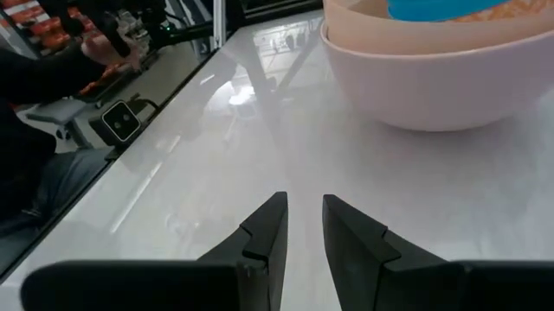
Which object has the greater depth, the spot at pixel (420, 64) or the spot at pixel (348, 104)? Answer: spot at pixel (348, 104)
Depth of the spot at pixel (525, 297) from the viewer, in millimetres? Just the number. Answer: 35
What distance is there between the spot at pixel (212, 124) and the spot at pixel (525, 297), in millimetres? Just the number. Answer: 349
Distance from camera: which is greater, the spot at pixel (380, 245) or the spot at pixel (165, 180)? Answer: spot at pixel (165, 180)
How far into the scene is the spot at pixel (255, 104), counting from the camera, in millimetres? Just the number. Answer: 371
The spot at pixel (380, 245) to the spot at pixel (420, 64), how far, in millimetres? Just the number. Answer: 125
Can you tell how far the spot at pixel (212, 124) is from the camera, in millimetres? Just the number. Answer: 360
How far is the spot at pixel (255, 104) from the spot at pixel (348, 104), in millimetres? Just the number. Answer: 123
